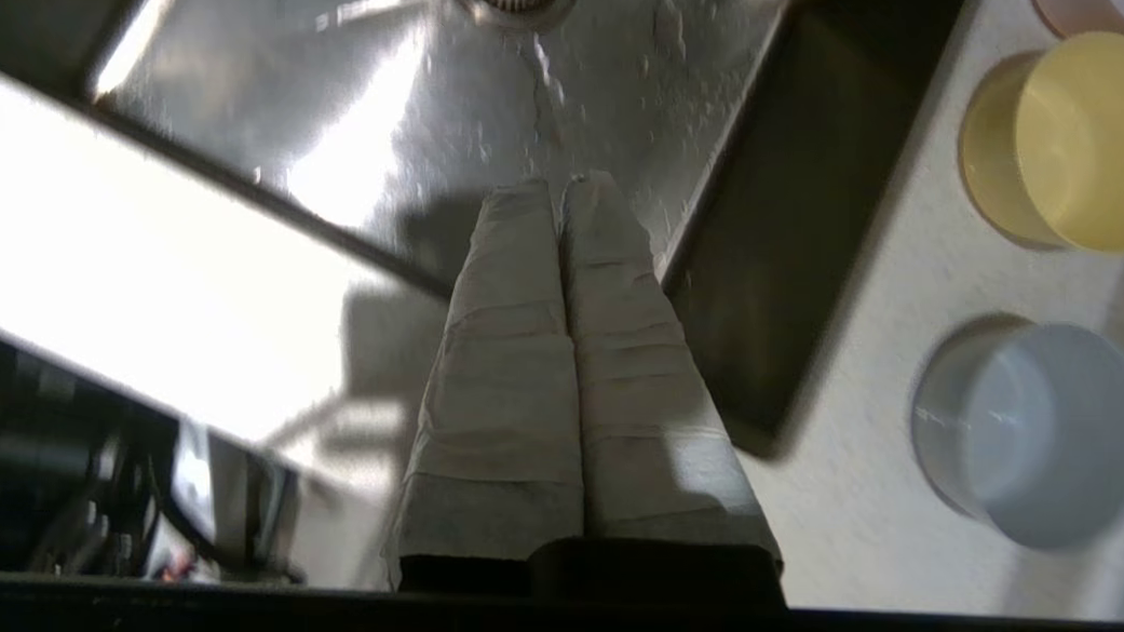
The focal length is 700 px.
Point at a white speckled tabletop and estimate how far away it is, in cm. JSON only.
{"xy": [881, 374], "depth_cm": 39.6}
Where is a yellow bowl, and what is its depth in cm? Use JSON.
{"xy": [1077, 139], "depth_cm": 40.8}
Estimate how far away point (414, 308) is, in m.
0.343
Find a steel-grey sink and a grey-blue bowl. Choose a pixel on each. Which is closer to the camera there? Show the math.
Steel-grey sink: pixel (395, 58), depth ≈ 57.6 cm
Grey-blue bowl: pixel (1032, 431), depth ≈ 40.3 cm
Comparison: 40.3 < 57.6
Closer: grey-blue bowl
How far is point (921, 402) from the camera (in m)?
0.393
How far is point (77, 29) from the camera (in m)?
0.476
